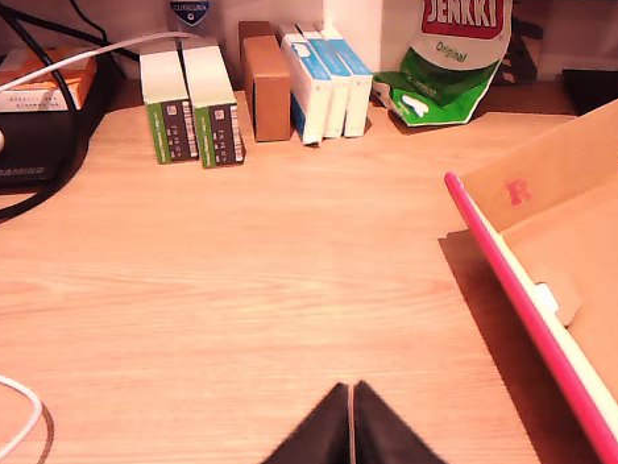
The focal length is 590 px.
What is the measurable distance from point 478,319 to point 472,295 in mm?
20

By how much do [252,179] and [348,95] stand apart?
99mm

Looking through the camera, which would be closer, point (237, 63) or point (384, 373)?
point (384, 373)

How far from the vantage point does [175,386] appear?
0.940ft

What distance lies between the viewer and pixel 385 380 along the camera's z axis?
0.279 meters

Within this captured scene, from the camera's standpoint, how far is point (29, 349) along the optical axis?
31.5 cm

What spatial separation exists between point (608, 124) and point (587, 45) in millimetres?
286

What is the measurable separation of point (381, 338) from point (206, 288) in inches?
4.29

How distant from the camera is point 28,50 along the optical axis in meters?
0.557

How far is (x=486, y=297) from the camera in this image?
0.323 meters

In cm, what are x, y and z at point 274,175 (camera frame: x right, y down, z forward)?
(-2.5, -4.2, 44.9)

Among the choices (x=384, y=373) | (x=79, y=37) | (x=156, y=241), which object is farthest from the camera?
(x=79, y=37)

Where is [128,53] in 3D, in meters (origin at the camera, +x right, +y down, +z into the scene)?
(-0.162, -0.160, 0.561)

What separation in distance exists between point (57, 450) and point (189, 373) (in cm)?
6.5

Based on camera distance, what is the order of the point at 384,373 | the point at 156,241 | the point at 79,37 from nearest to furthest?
1. the point at 384,373
2. the point at 156,241
3. the point at 79,37

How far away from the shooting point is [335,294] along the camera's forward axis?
33.4cm

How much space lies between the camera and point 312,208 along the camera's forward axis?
40.9cm

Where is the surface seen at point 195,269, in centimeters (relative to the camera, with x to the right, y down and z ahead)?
(-6.8, 2.3, 36.2)

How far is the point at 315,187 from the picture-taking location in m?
0.432

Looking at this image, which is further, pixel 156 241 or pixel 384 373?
pixel 156 241

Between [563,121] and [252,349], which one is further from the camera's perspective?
[563,121]

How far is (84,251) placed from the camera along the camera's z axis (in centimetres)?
38.6

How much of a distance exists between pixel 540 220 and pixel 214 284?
7.67 inches
